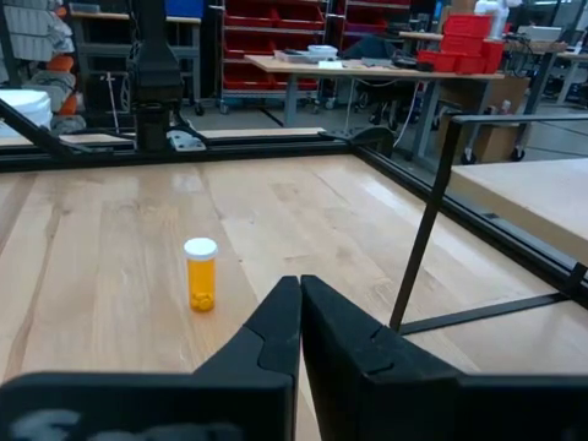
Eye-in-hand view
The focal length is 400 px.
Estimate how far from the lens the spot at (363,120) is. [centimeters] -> 368.9 cm.
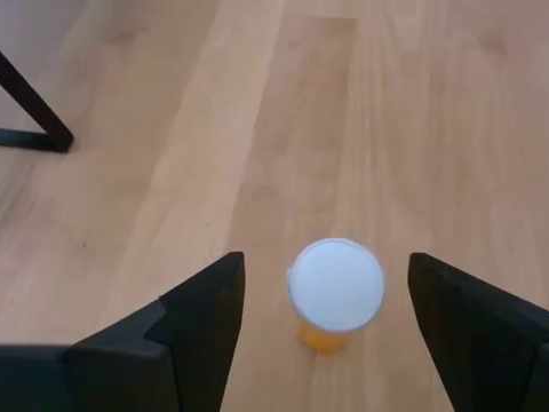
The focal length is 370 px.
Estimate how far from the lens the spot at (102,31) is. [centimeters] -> 25.1 cm.
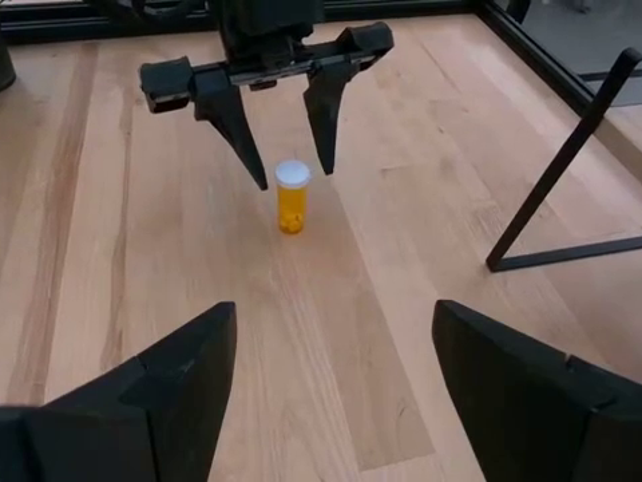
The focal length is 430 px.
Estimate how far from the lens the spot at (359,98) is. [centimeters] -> 49.8 cm.
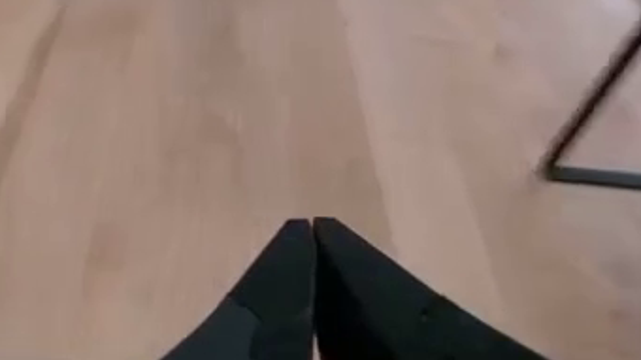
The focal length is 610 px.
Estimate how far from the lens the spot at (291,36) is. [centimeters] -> 40.2 cm.
